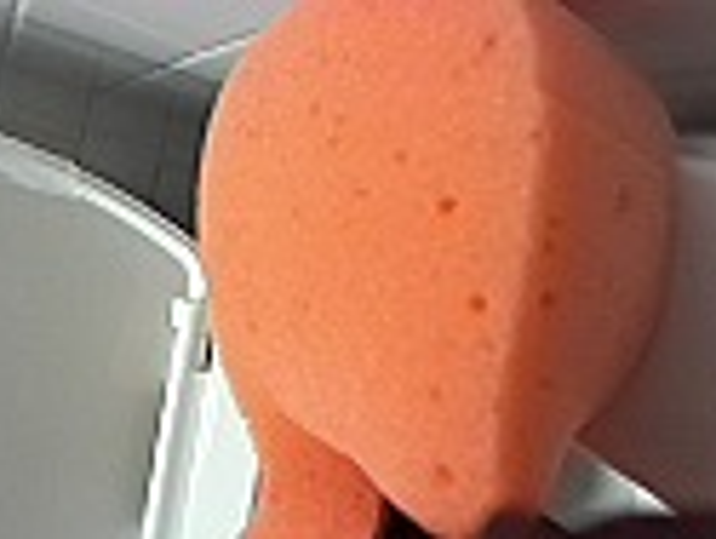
Input: What is the depth value of the spot at pixel column 25, row 243, in millimetres?
Output: 292
Input: How far is the spot at pixel column 54, row 237 from me, looking through this camera, in millimetres?
Output: 298
Input: If I'm looking through this camera, how far away is the spot at pixel column 71, row 243, in millimetres?
Output: 302
Input: The spot at pixel column 25, row 243 is how far from the spot at pixel column 168, row 283, in millimetres?
Output: 84
Input: How far does the spot at pixel column 168, row 283 lie from the point of view of this shot, in millimetres?
Output: 325
